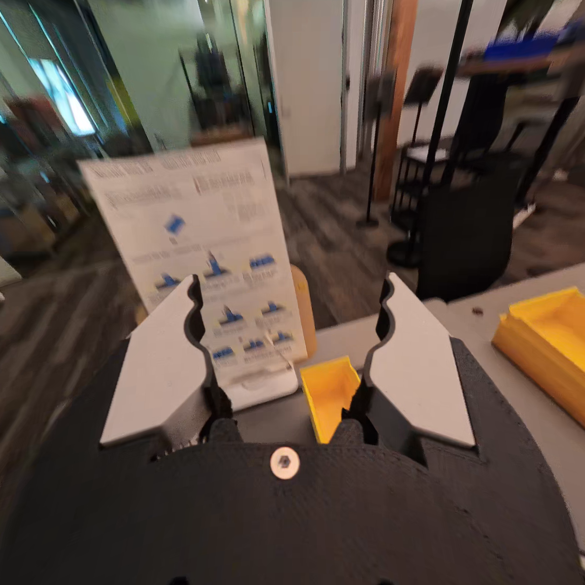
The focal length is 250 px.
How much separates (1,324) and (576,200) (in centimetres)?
566.8

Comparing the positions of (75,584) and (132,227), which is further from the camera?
(132,227)

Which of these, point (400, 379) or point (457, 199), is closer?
point (400, 379)

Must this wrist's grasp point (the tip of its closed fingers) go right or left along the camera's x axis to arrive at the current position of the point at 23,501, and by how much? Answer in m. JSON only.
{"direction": "left", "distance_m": 0.053}

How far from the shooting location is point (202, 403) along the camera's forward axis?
7.0 cm

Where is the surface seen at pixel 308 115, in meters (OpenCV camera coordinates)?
(0.234, -2.534, 3.522)

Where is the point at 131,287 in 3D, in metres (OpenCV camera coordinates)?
(-1.518, -0.047, 2.309)

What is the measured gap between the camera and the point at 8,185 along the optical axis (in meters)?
2.80

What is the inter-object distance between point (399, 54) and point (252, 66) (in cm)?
346.9

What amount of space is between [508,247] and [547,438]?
0.80 m

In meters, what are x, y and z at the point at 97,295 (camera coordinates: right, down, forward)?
(-1.809, 0.030, 2.272)

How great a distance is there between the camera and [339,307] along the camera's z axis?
1824 mm

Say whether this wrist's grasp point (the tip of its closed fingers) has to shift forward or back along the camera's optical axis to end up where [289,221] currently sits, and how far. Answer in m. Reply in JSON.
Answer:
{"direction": "forward", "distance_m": 2.791}

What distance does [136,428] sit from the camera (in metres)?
0.06

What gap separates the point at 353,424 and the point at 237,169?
449 millimetres

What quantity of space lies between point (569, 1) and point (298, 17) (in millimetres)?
2695

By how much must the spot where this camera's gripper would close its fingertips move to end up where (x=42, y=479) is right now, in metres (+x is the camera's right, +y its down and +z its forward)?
(-0.052, 0.054, -0.101)

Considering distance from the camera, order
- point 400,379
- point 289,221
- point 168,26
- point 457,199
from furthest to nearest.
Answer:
1. point 168,26
2. point 289,221
3. point 457,199
4. point 400,379

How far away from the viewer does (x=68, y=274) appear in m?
2.62

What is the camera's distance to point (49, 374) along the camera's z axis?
5.465ft

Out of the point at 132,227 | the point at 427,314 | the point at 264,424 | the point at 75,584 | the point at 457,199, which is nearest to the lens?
the point at 75,584

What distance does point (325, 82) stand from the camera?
3.29 m

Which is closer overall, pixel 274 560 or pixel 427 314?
pixel 274 560

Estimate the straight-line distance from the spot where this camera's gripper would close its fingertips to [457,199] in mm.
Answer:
972

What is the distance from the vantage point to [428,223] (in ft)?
2.85

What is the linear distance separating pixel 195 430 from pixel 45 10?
8.11 m

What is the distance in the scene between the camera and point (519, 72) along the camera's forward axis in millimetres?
1567
